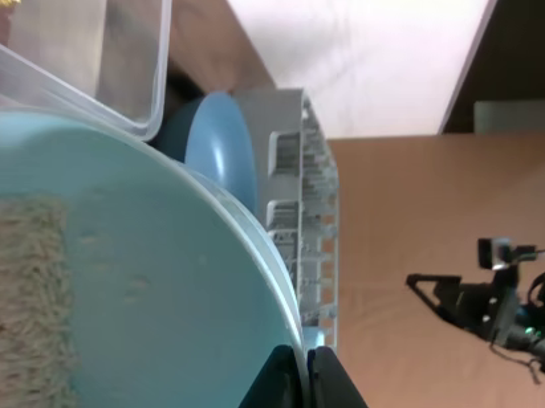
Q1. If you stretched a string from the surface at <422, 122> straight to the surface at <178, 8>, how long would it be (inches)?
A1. roughly 30.5 in

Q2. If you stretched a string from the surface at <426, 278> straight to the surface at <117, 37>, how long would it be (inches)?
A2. roughly 19.8 in

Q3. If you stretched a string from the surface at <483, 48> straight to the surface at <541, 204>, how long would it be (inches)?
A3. roughly 19.9 in

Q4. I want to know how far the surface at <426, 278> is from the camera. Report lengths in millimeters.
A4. roughly 587 mm

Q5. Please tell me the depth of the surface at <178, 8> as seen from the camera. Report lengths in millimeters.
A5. roughly 462 mm

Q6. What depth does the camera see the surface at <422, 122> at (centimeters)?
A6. roughly 107.3 cm

